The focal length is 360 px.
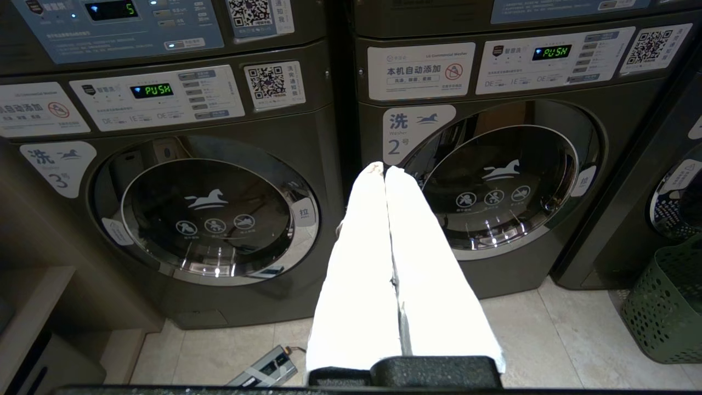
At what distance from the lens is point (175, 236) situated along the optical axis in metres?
0.949

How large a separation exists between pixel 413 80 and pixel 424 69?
0.028 m

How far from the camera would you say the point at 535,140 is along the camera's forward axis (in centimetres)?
82.5

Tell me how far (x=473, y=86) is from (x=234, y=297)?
0.919 meters

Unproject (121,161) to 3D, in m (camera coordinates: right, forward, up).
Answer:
(-0.475, 0.751, 0.084)

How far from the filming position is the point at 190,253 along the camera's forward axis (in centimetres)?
99.6

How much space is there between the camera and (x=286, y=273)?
108.7cm

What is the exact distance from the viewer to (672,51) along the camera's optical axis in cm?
69.4

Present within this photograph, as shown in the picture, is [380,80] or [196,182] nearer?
[380,80]

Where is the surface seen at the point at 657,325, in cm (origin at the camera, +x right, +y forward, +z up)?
(93.6, 108.2, -37.8)

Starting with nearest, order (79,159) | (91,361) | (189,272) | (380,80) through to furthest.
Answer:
(380,80) → (79,159) → (189,272) → (91,361)

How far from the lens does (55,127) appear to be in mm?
675

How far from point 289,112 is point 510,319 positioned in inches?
41.75

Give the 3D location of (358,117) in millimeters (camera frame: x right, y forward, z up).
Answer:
(20, 753, 176)

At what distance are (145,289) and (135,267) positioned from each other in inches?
5.08

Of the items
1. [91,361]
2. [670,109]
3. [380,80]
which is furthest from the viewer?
[91,361]

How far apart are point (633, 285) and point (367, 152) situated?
1.160 metres

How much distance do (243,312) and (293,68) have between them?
2.898ft

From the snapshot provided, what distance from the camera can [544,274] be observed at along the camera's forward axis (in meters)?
1.260

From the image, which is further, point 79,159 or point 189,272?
point 189,272

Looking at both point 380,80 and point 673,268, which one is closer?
point 380,80

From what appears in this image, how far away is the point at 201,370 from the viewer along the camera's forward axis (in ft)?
3.961

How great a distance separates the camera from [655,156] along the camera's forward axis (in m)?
0.878
